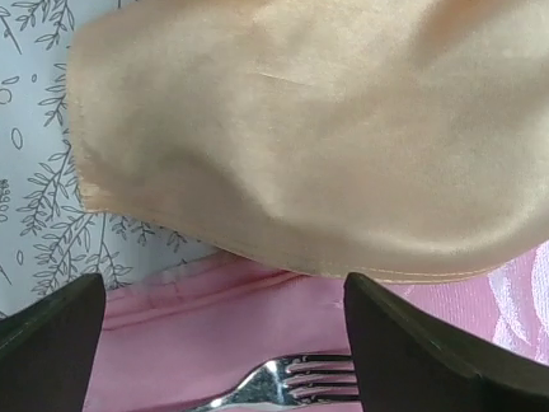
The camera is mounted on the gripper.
- Estimate how far from the lens the spot at pixel column 107, row 90 is.
- 16.6 centimetres
- Camera-to-spot at pixel column 388, row 13 range?
- 16.1 centimetres
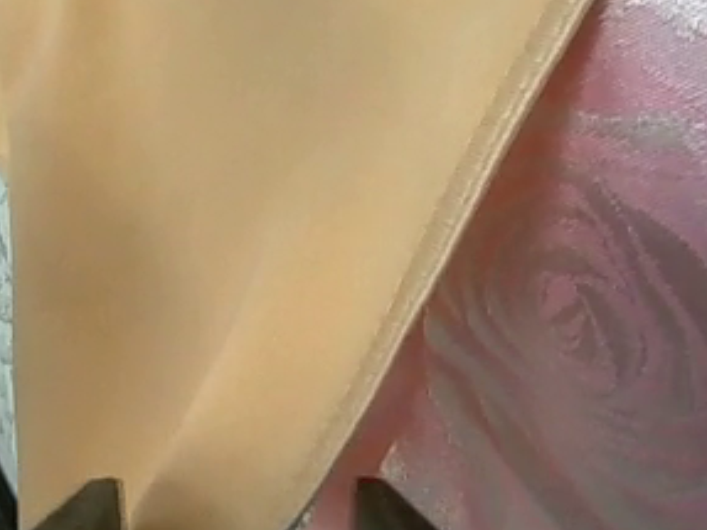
- Estimate how far from the lens the spot at pixel column 210, row 13 is.
- 20.4 centimetres
- Camera-to-spot at pixel column 331, row 146 range?
- 16.2 centimetres
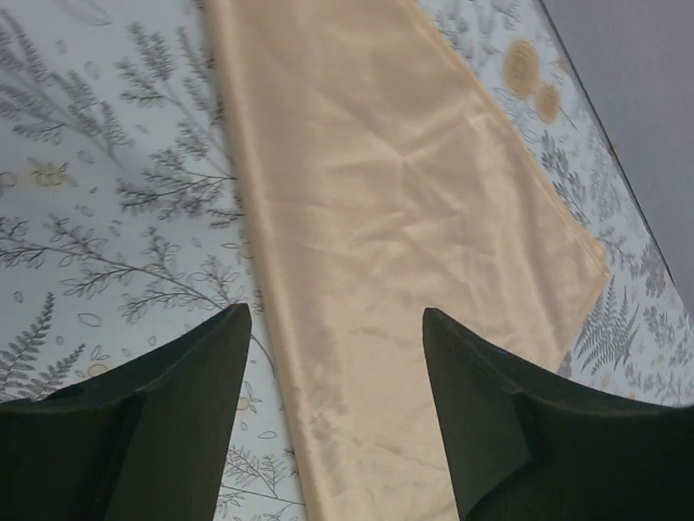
- Estimate how far from the lens the spot at pixel column 195, row 37 is.
- 19.8 centimetres
- Camera-to-spot at pixel column 390, row 487 range?
- 32.0 centimetres
